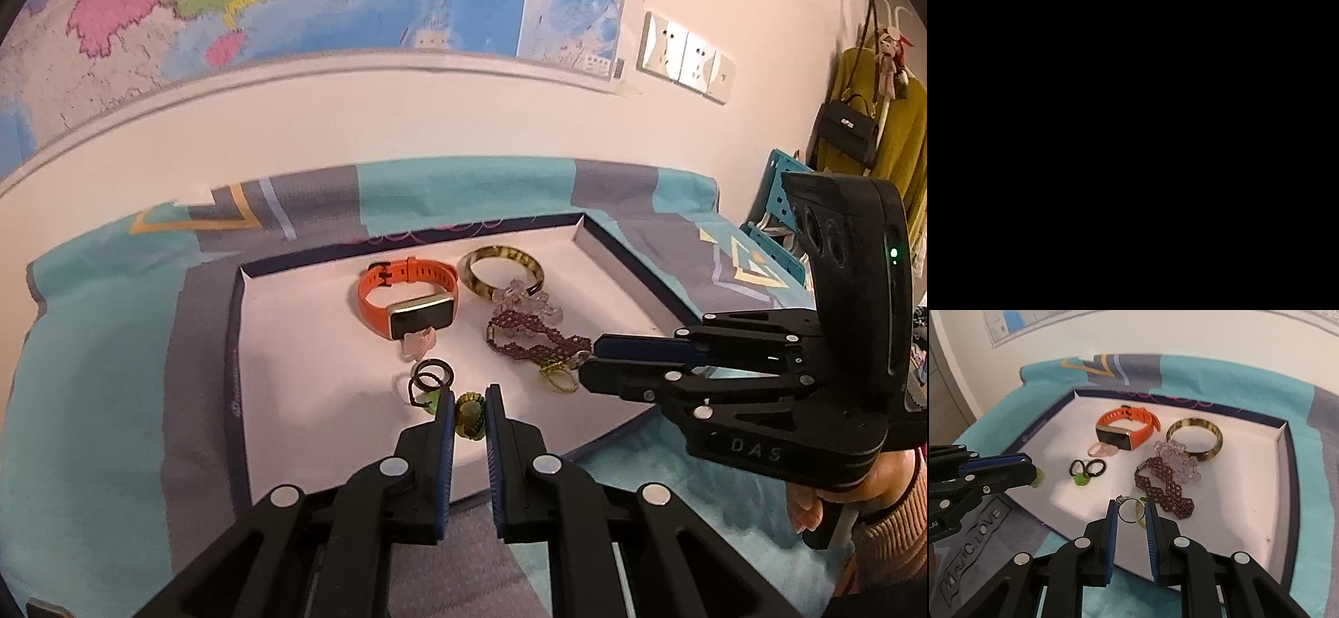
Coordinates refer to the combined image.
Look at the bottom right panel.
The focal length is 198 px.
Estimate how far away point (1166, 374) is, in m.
0.30
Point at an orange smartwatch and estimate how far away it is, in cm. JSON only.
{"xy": [1125, 433], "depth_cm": 19.6}
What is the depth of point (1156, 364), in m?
0.30
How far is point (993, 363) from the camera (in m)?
0.58
